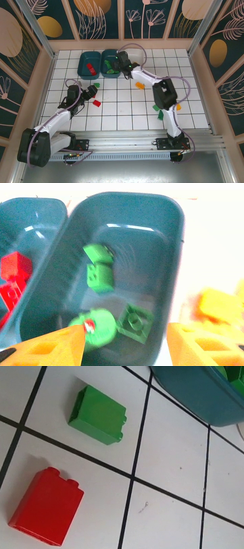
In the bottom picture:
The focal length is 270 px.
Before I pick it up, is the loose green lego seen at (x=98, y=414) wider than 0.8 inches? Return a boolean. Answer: True
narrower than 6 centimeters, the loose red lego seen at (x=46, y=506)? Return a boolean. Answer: True
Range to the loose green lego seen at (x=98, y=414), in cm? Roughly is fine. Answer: 20 centimeters
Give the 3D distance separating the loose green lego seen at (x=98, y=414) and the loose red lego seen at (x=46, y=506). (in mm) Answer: 79 millimeters
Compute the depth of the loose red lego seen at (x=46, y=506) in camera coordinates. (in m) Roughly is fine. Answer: 0.16 meters
